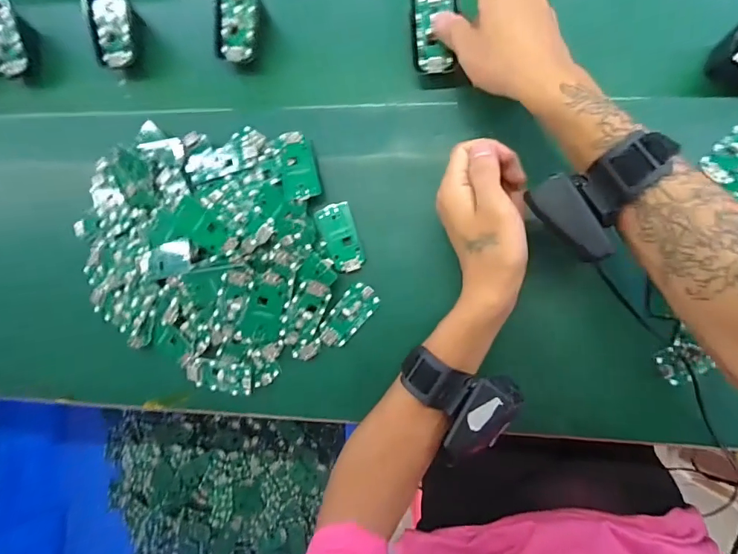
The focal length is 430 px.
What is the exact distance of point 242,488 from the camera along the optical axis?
755 millimetres

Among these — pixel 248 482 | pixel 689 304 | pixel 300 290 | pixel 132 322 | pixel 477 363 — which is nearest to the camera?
pixel 689 304

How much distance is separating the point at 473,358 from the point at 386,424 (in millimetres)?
87

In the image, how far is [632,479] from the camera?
1.535 ft

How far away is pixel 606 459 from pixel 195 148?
548mm

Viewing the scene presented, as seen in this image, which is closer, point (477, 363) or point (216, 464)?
point (477, 363)

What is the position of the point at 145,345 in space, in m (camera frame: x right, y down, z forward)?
(-0.216, 0.067, 0.430)

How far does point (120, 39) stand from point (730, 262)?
0.551 meters

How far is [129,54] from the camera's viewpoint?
0.451 m

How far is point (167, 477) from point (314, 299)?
0.606 metres

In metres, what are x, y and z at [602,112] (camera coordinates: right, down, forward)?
(0.154, -0.108, 0.271)

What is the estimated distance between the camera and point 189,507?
76.6 cm

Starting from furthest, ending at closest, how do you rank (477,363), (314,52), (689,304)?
(314,52)
(477,363)
(689,304)

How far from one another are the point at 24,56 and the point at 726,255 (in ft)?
2.150

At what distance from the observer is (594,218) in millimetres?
287

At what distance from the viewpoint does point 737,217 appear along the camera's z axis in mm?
241

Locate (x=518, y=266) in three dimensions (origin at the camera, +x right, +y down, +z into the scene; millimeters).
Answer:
(110, -7, 306)

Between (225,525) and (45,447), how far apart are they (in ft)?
1.213

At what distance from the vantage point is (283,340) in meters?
0.401

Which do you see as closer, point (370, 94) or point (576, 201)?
point (576, 201)

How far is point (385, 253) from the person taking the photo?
39.4cm

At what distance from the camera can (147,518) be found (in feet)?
2.610

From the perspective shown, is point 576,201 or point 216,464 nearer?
point 576,201
